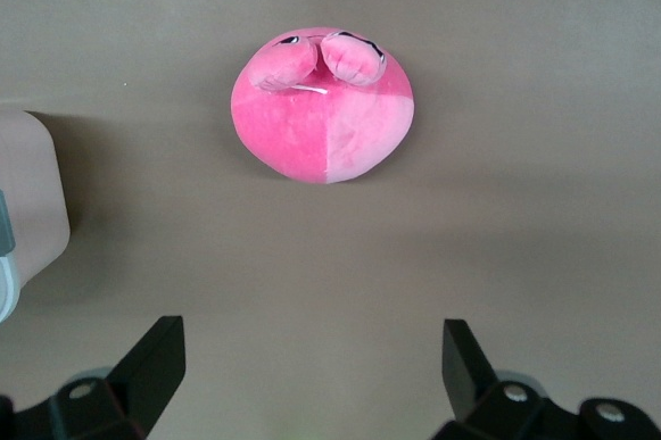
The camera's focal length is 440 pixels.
1. Moving the box seen at (21,191) away from the photo's centre by pulling: which side is the puller on, left or right? Answer in JSON.
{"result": "left"}
2. Would a gripper entering from the right border of the photo reach the box seen at (21,191) sooner than one entering from the left border? Answer in JSON.
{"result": "no"}
